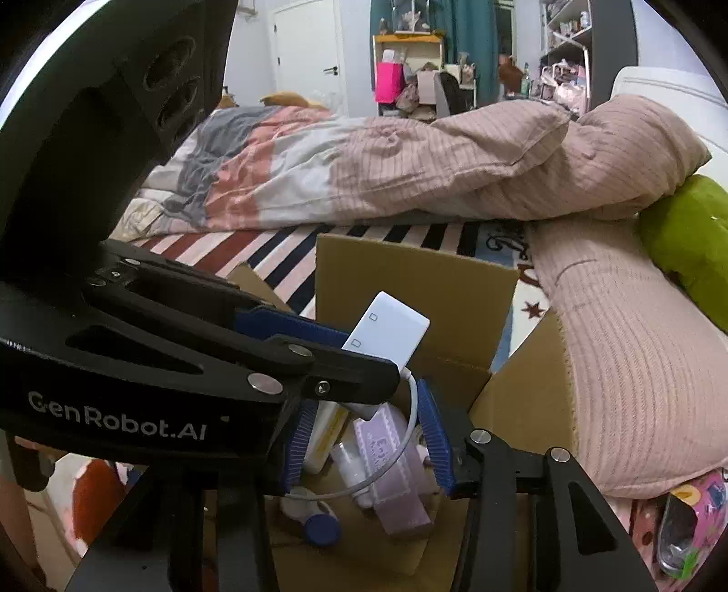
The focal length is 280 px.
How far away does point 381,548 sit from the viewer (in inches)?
6.57

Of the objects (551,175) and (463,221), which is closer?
(551,175)

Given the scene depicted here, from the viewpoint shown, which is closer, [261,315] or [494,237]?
[261,315]

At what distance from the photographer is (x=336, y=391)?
0.086m

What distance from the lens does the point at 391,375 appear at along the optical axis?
10.5cm

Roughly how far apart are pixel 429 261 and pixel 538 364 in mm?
83

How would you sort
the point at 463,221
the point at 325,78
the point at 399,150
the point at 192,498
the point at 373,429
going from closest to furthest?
the point at 192,498
the point at 373,429
the point at 399,150
the point at 463,221
the point at 325,78

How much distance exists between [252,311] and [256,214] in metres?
0.484

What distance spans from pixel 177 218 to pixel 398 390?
0.665 metres

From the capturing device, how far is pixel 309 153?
1.594 ft

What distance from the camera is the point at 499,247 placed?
1.478ft

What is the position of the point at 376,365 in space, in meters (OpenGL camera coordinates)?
(0.005, -0.020, -0.100)

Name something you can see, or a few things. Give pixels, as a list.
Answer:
- lilac packet [387, 451]

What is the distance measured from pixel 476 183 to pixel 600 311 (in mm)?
254

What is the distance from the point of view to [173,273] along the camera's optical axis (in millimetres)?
92

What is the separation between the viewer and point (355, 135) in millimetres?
493

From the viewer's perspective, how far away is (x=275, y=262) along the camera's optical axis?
0.451 m

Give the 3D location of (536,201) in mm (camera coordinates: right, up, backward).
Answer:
(284, 178, -371)
